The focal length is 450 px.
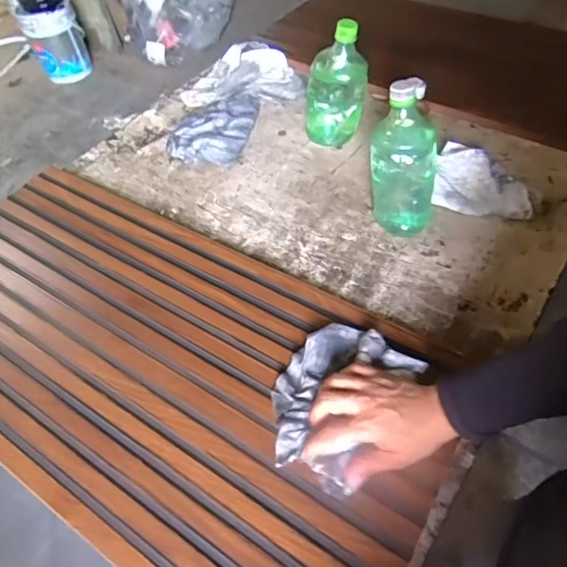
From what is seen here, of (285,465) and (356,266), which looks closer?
(285,465)

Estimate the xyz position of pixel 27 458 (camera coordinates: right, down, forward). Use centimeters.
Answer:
(-27.9, 19.1, 49.1)

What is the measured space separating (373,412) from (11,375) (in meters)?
0.44

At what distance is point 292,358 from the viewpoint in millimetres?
530

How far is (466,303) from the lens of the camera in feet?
1.93

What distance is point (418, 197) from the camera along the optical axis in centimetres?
62.9

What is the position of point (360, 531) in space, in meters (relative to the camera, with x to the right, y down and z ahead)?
(0.072, 0.234, 0.425)

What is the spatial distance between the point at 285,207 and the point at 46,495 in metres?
0.49

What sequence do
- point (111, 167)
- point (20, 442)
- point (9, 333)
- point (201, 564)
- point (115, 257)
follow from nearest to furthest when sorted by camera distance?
point (201, 564), point (20, 442), point (9, 333), point (115, 257), point (111, 167)

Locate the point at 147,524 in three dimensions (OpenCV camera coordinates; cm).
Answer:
(-13.4, 23.7, 44.3)

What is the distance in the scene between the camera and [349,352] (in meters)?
0.53

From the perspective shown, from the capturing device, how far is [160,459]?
479 millimetres

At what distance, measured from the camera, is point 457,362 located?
1.713 feet

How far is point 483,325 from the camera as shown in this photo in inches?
22.38

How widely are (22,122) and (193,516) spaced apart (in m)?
2.49

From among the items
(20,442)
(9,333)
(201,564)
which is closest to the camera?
(201,564)

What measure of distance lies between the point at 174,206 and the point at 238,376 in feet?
1.10

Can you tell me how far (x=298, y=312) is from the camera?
574mm

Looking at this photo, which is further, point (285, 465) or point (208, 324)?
point (208, 324)

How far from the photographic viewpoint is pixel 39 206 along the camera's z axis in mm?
739

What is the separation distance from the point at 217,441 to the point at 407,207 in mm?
401

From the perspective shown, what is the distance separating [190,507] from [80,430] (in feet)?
0.52

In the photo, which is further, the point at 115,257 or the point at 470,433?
the point at 115,257
